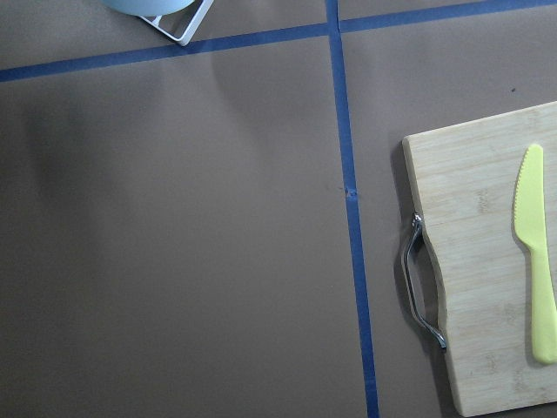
the spot at pixel (537, 234) depth value (inches):
12.3
camera range to the spot at pixel (234, 393) (inches):
13.8
distance from camera to the spot at pixel (469, 236) (inches):
12.5
Distance (the spot at pixel (469, 236), the spot at pixel (244, 47)) (inches):
9.2
direct distance the spot at pixel (222, 315)–the spot at pixel (553, 21) (inches):
14.0
